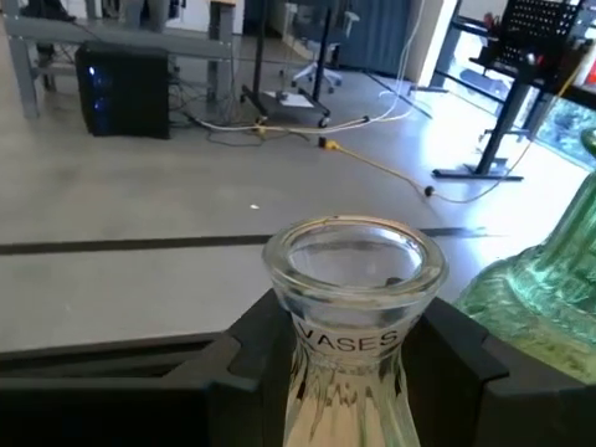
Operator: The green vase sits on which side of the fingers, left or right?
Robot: right
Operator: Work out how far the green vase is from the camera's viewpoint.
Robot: approximately 12.0 cm
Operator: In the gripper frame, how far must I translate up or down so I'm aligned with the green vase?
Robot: down by 0.6 cm
